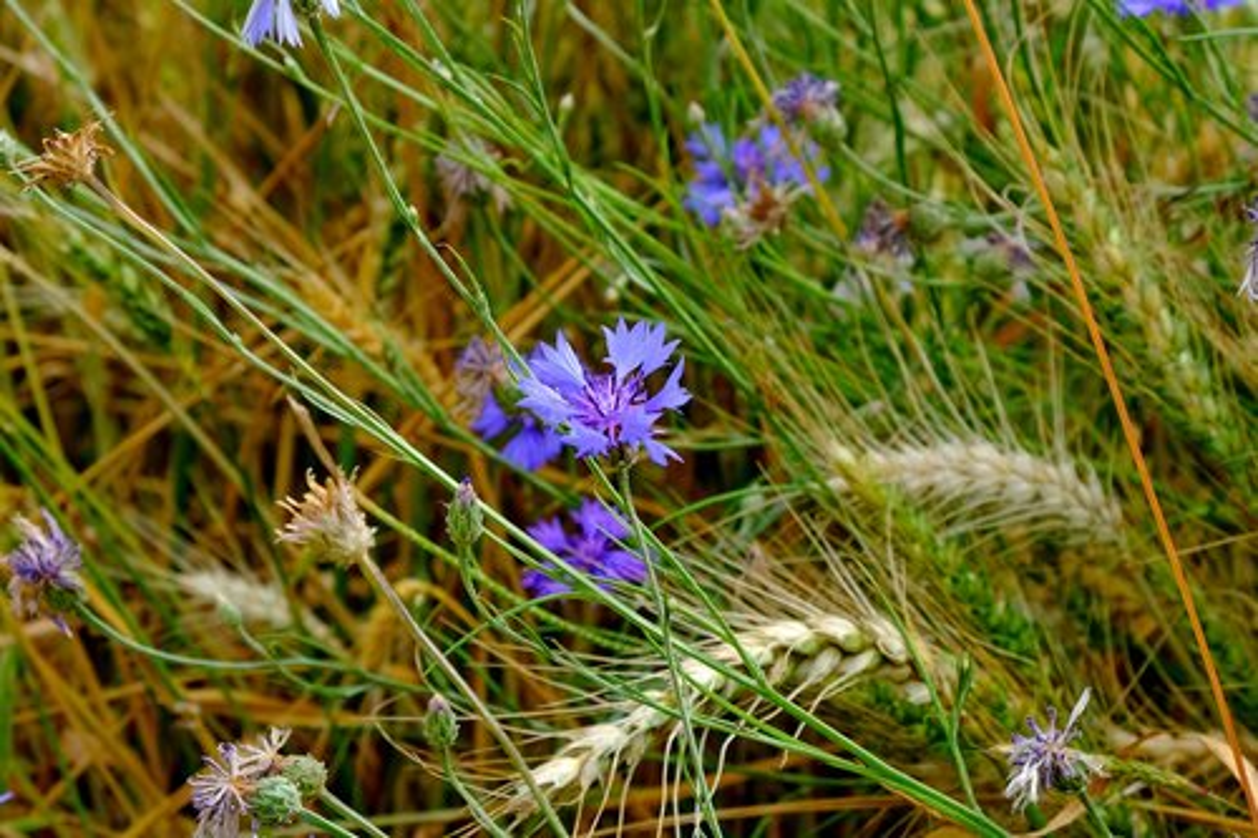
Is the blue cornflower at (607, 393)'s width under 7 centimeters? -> Yes
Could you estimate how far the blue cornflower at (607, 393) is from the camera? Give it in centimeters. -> 71.4
